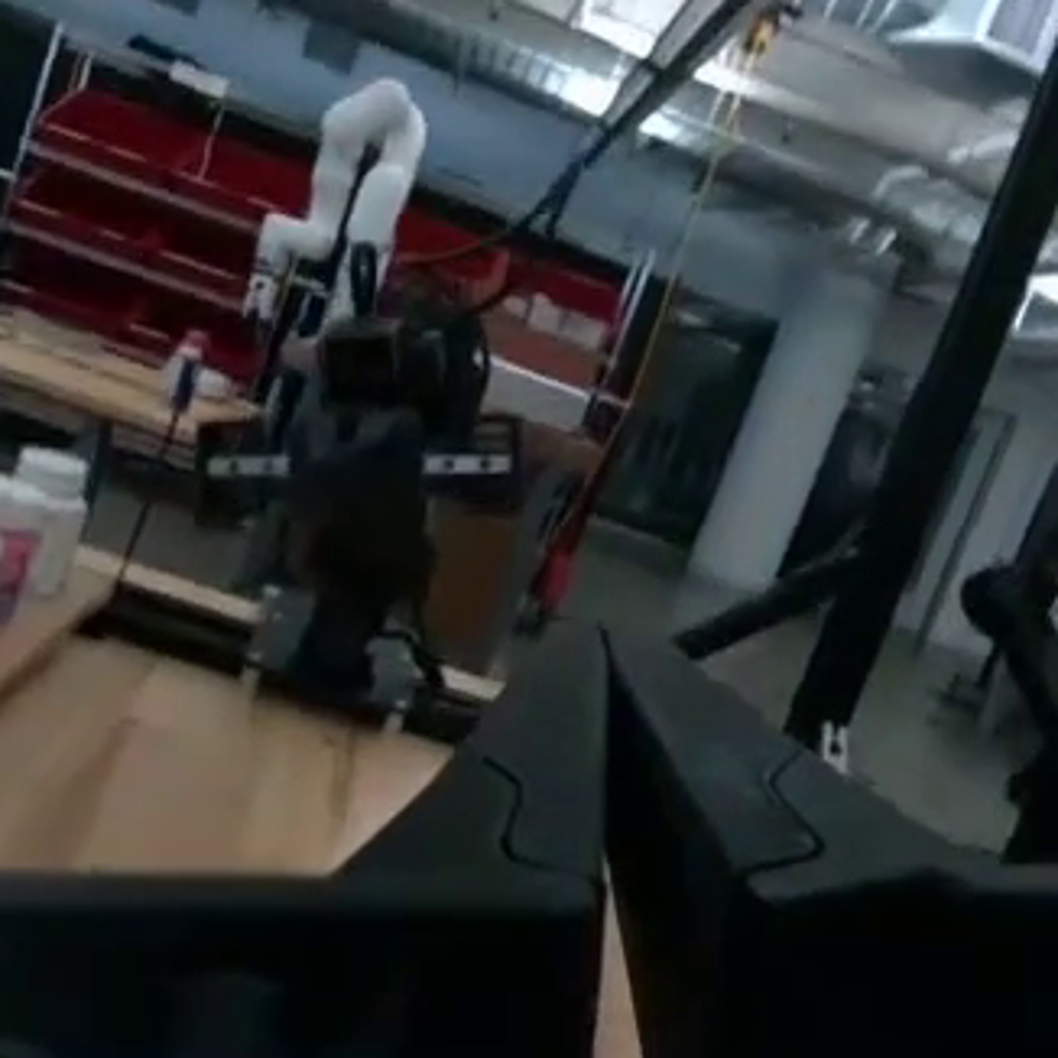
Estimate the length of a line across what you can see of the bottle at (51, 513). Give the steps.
Physical span ≈ 8.9 cm
Edge pixels: (51, 452), (51, 595)
Apparent span = 595 - 452 = 143 px
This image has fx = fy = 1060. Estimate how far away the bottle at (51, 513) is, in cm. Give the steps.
Distance = focal length × physical span / apparent span = 1060 × 8.9 / 143 = 66.0 cm
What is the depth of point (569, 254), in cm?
460.8
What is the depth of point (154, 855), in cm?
50.3
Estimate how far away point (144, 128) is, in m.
4.55
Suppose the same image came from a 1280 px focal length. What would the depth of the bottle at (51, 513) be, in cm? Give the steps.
Distance = focal length × physical span / apparent span = 1280 × 8.9 / 143 = 79.7 cm
